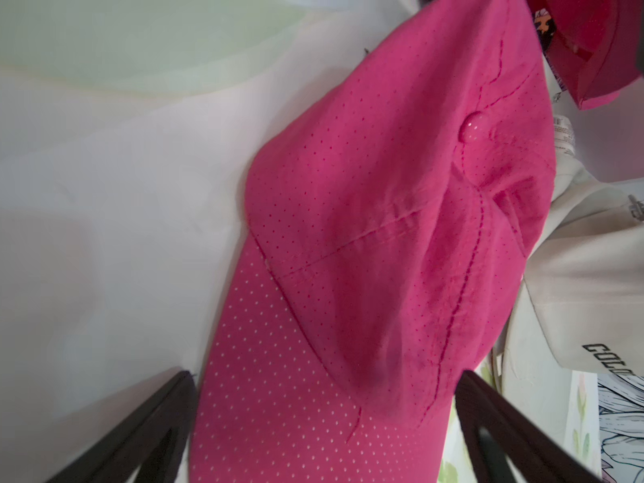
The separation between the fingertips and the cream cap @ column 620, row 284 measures 0.25 m.
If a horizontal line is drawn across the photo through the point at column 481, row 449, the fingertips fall above it.
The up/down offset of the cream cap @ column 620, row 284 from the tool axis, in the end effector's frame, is 0.04 m down.
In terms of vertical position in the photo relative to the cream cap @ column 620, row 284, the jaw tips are further down.
